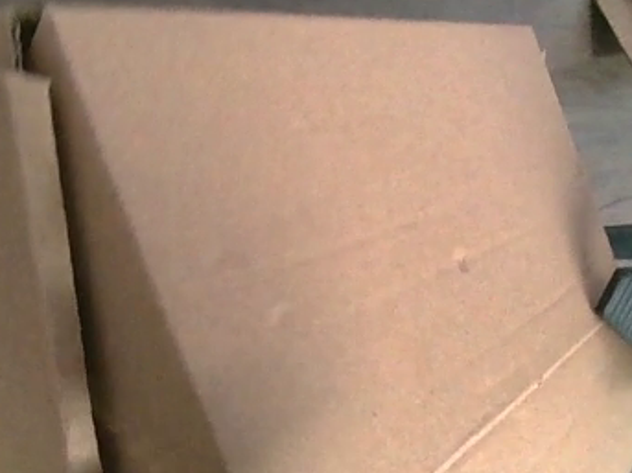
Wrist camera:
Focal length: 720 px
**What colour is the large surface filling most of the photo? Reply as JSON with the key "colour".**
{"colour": "brown"}

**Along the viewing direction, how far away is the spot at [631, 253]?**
9.6 inches

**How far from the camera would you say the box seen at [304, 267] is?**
4.6 inches

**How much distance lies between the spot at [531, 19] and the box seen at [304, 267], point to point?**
10.7 inches

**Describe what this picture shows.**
A close view of brown cardboard with creases and a small scuff, with a grey floor behind it and a dark ridged object at the right edge.

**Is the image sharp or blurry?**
The image is rather soft and blurry, with little fine detail.

